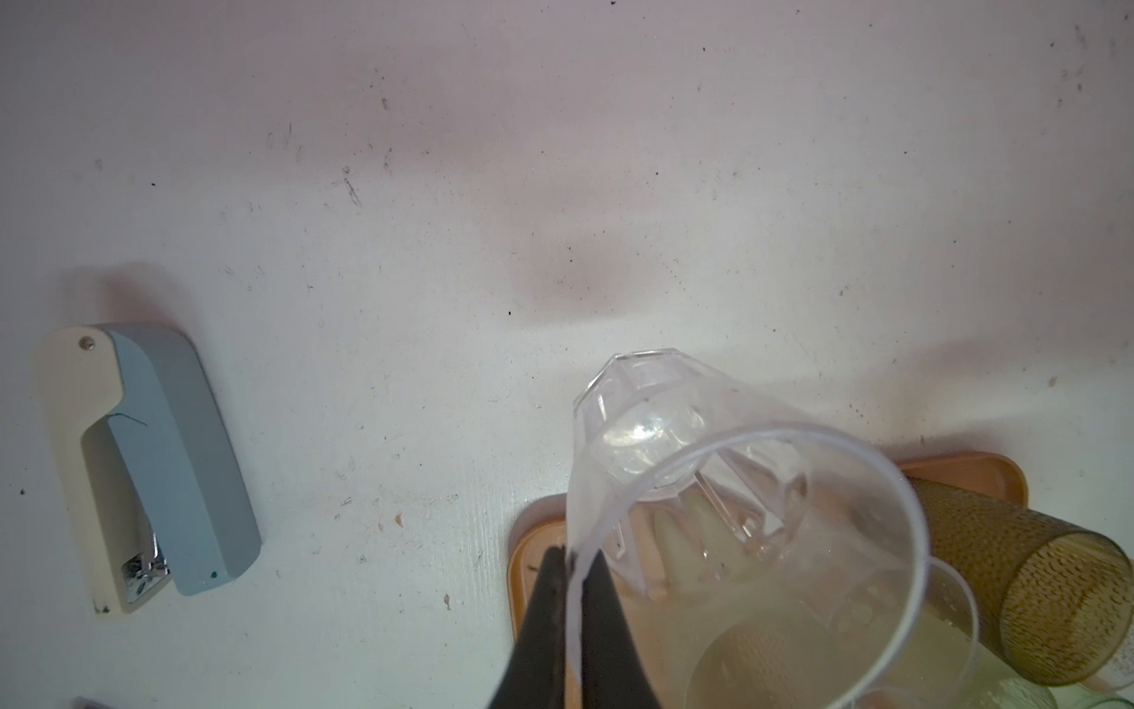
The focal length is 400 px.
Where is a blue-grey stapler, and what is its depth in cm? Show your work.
Pixel: (159, 508)
Opposite edges: (109, 324), (182, 593)
Size in pixels = √((182 − 109)² + (593 − 324)²) = 279 px
True size ≈ 14.2 cm
Depth = focal length × true size ÷ size in pixels = 400 × 14.2 ÷ 279 = 20.4 cm
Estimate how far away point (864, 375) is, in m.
0.28
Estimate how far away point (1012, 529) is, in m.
0.20
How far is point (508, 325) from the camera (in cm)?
25.5
